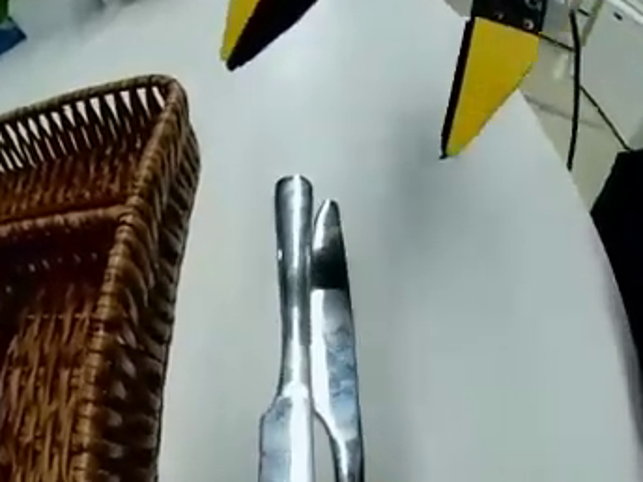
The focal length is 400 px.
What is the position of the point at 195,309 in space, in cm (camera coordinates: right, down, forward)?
(-5.2, 2.7, 15.7)

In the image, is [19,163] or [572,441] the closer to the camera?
[572,441]

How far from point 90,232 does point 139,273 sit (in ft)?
0.106

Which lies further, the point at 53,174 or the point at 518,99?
the point at 518,99

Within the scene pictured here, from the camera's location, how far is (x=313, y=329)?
0.149 metres

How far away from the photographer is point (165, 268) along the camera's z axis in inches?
5.95

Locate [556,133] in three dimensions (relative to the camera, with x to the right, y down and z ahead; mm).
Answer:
(1033, -552, 1514)

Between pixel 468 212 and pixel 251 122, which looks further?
pixel 251 122

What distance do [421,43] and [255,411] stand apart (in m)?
0.351

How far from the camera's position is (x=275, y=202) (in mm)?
192

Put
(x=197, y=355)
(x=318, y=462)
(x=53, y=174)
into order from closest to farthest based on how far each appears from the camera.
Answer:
(x=318, y=462) → (x=197, y=355) → (x=53, y=174)

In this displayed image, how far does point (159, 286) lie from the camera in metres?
0.141

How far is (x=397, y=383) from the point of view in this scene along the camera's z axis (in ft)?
0.469

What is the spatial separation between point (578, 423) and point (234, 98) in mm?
273

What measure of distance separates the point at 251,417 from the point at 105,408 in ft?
0.189

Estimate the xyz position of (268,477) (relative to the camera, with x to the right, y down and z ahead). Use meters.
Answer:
(-0.015, 0.069, 0.101)

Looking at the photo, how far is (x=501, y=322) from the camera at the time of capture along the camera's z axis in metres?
0.165

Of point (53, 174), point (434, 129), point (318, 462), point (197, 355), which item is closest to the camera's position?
point (318, 462)

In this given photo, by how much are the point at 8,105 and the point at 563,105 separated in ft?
7.131

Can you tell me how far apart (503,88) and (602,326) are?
0.145 metres

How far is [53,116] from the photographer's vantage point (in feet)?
0.611

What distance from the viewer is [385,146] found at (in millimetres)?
230

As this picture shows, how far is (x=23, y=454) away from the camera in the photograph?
10.8 centimetres
